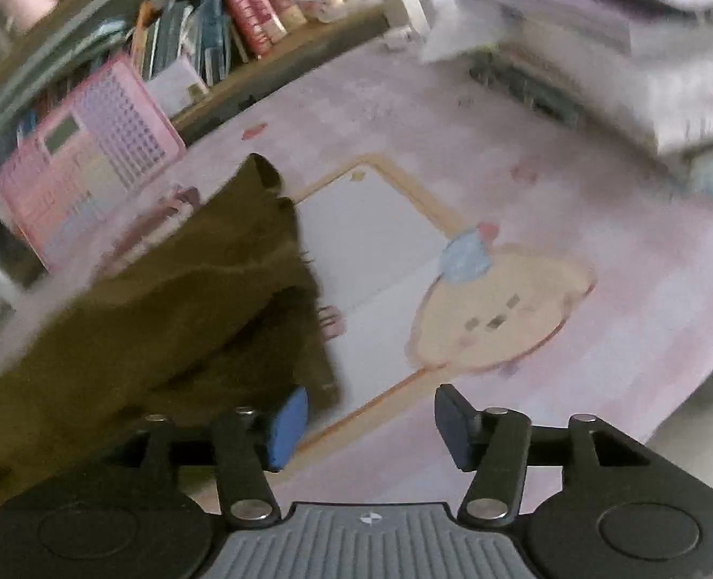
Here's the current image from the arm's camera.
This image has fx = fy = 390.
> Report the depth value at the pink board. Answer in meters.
0.486
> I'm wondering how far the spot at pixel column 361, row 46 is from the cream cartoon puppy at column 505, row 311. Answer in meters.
0.560
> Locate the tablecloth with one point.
column 570, row 198
